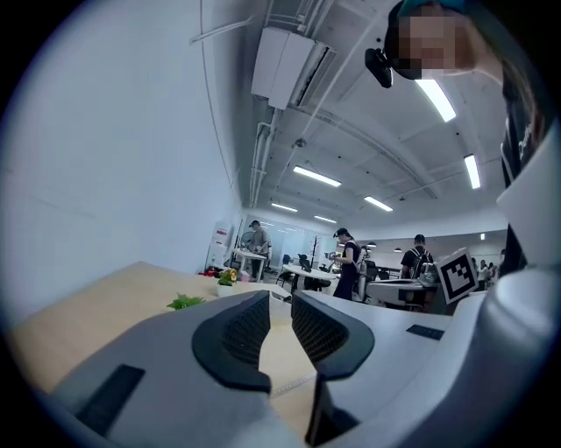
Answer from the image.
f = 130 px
1. Estimate the distance between the camera and the spot at (209, 185). [m] Just the number.
1.73
2. Between the spot at (355, 233) and the spot at (226, 283), what's closest to the camera?
spot at (226, 283)
3. I want to know how far the spot at (355, 233) is from the spot at (365, 175). [m] Just the number.
2.56
